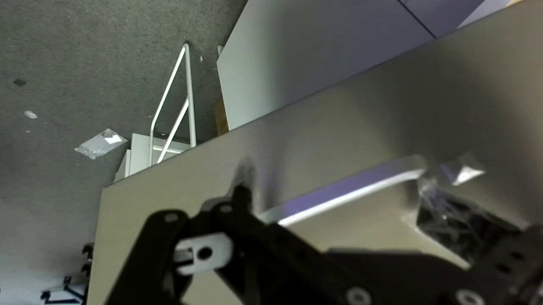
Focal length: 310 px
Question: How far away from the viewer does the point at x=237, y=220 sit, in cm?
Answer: The camera sees the point at x=237, y=220 at a depth of 10.7 cm.

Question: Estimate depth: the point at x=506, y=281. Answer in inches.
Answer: The point at x=506, y=281 lies at roughly 3.0 in from the camera.

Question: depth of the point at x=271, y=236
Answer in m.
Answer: From the viewpoint of this photo, the point at x=271, y=236 is 0.092 m away.

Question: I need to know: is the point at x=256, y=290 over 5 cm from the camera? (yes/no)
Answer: Yes.

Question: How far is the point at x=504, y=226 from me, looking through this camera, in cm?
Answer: The camera is separated from the point at x=504, y=226 by 10.8 cm.

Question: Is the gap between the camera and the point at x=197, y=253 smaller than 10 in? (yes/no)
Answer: Yes.

